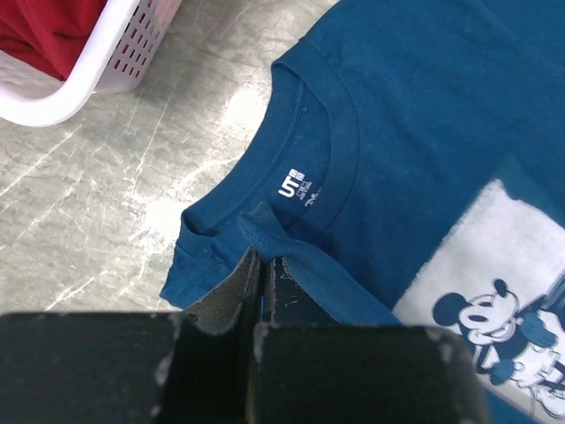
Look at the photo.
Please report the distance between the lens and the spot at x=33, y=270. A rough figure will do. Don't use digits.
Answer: thirty centimetres
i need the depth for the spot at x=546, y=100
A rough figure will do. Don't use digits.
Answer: twenty-five centimetres
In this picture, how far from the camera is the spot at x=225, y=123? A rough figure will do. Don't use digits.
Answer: twenty-seven centimetres
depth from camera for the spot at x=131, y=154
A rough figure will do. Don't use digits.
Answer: twenty-eight centimetres
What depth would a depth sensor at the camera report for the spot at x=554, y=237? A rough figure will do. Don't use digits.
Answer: twenty-six centimetres
